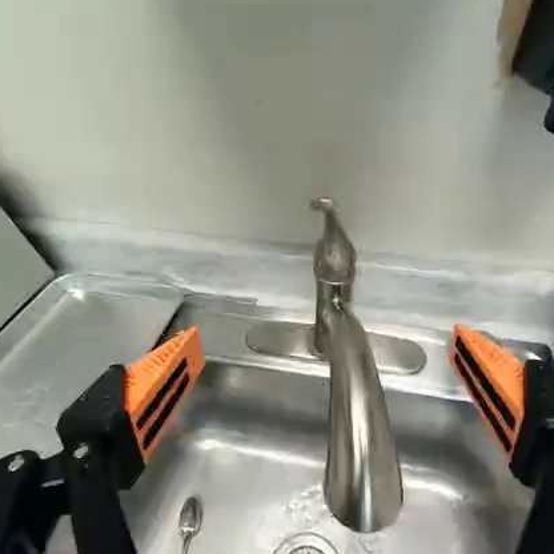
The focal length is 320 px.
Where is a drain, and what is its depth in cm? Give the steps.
Position in the image: (306, 549)
Edge pixels: (276, 550), (334, 550)
Span in pixels = 334 - 276 = 58 px
True span: about 8.7 cm
Distance from the camera = focal length * true span / span in pixels = 320 * 8.7 / 58 = 48.0 cm
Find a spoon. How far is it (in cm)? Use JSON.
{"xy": [192, 509], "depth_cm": 49.0}
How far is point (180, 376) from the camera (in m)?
0.158
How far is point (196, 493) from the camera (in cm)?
50.6
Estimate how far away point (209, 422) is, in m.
0.543
